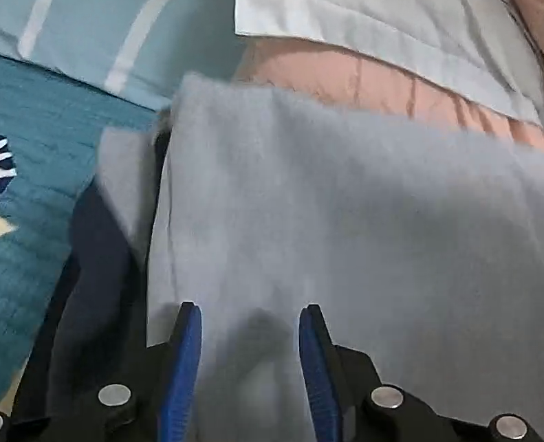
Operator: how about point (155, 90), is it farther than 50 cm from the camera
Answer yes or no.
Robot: no
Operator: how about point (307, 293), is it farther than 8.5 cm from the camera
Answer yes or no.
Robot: yes
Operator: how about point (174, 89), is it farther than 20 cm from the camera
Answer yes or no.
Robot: yes
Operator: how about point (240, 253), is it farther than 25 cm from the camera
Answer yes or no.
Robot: no
